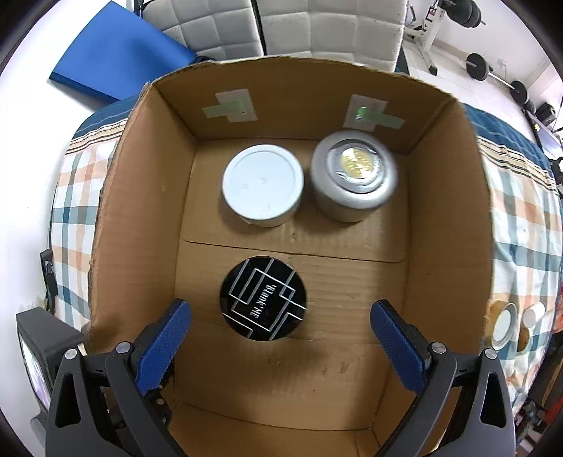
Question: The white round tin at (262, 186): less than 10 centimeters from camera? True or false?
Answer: False.

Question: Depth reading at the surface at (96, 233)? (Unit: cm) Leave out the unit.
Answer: 12.2

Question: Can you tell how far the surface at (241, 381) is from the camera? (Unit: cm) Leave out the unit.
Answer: 21.6

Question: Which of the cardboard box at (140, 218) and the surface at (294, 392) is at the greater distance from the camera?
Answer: surface at (294, 392)

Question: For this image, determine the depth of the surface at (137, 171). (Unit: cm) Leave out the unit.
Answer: 15.8

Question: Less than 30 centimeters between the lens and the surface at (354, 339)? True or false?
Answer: True.

